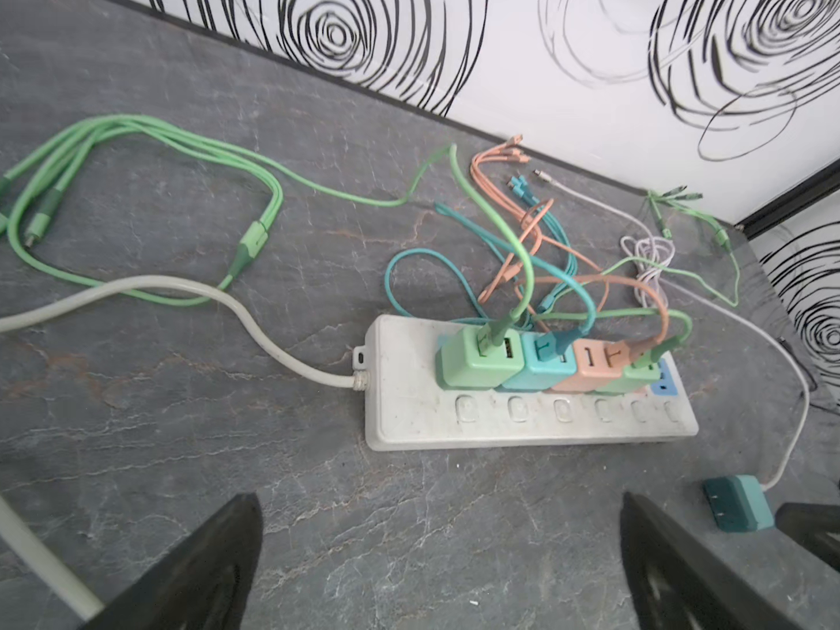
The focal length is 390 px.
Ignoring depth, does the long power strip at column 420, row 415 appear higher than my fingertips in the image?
Yes.

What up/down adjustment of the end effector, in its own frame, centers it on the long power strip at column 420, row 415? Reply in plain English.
In the gripper's frame, the vertical correction needed to align with the long power strip at column 420, row 415 is 84 mm down.

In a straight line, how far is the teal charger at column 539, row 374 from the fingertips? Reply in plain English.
The distance from the fingertips to the teal charger at column 539, row 374 is 160 mm.

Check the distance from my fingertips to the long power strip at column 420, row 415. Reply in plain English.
The distance separating the long power strip at column 420, row 415 from the fingertips is 147 mm.

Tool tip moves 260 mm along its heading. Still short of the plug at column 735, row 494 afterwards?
No

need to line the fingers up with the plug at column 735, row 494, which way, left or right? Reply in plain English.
The lateral correction needed for the plug at column 735, row 494 is to the right.

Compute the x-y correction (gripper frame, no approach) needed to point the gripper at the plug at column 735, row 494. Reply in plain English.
In gripper coordinates, pointing the fingers straight at the plug at column 735, row 494 calls for a shift of 262 mm right and 214 mm down.

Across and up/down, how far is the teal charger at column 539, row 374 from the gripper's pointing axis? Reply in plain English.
The in-plane displacement from the gripper axis to the teal charger at column 539, row 374 amounts to 63 mm right and 64 mm down.

